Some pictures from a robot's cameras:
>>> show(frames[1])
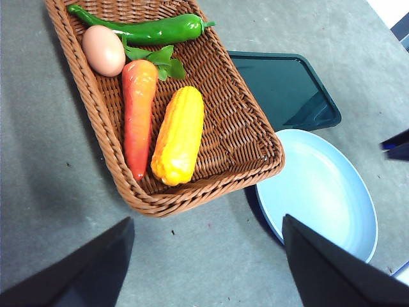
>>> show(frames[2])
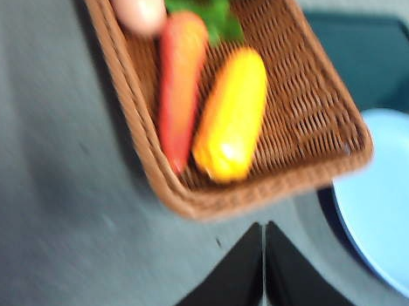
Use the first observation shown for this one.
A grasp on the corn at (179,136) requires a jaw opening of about 2 inches.
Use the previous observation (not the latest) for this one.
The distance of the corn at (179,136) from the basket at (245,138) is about 4 inches.
